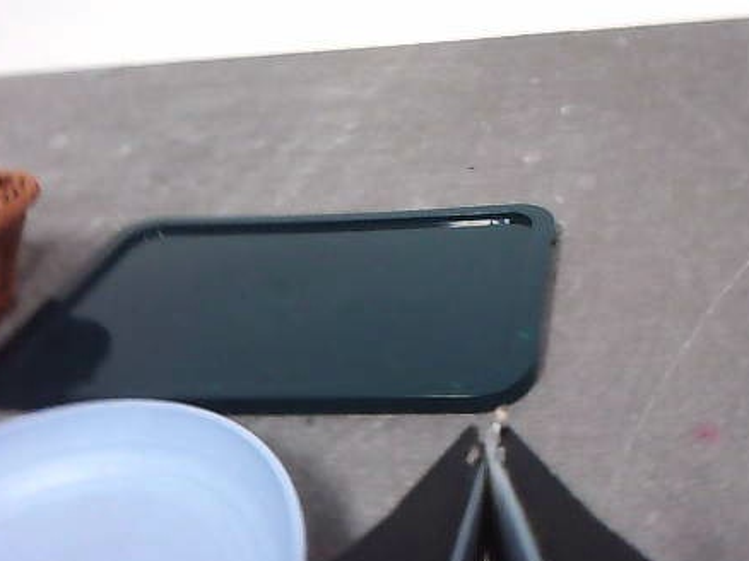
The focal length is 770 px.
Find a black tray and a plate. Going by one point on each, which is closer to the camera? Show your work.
Black tray: at (411, 308), depth: about 37.3 cm
Plate: at (69, 505), depth: about 30.6 cm
Comparison: 30.6 < 37.3
Closer: plate
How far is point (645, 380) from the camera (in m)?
0.32
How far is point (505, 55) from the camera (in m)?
0.70
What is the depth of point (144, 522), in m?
0.29
